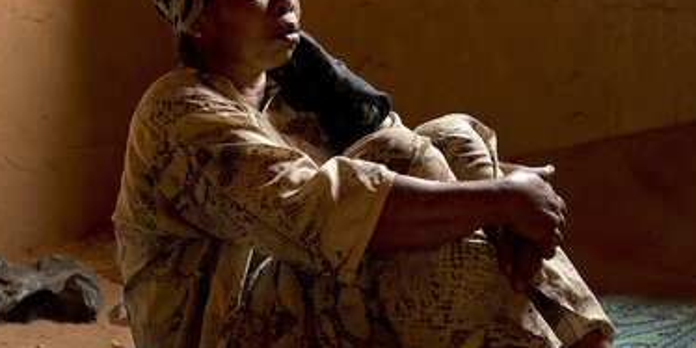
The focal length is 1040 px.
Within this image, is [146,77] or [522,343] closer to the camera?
[522,343]

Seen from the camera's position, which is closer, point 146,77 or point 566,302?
point 566,302

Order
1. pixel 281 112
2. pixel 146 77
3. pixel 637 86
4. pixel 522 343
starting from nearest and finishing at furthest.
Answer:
pixel 522 343 → pixel 281 112 → pixel 637 86 → pixel 146 77

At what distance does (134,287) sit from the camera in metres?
2.31

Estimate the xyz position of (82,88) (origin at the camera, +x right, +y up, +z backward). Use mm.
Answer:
(-1266, 410, -4913)

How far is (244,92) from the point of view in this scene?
7.64 ft

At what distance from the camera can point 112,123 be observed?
16.7ft

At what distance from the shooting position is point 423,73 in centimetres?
485

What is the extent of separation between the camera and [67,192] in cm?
486

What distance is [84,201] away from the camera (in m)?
4.96

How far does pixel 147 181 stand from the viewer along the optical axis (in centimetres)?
219

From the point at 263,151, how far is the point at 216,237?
29cm

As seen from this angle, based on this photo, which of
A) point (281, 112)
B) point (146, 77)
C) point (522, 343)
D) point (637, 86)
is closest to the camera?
point (522, 343)

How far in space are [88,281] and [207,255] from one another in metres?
2.01

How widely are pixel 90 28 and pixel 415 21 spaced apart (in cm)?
155

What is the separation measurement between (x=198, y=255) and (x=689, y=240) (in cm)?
242

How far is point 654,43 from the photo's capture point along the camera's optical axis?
427 cm

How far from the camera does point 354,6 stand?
507 centimetres

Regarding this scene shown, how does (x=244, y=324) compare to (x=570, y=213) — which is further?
(x=570, y=213)

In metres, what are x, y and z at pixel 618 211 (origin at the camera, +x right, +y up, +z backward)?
(1.07, -0.15, -4.23)

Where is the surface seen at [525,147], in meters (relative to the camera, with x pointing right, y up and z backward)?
(0.77, 0.11, -4.61)

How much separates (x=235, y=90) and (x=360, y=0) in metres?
2.89

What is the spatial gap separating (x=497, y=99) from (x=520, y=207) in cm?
271
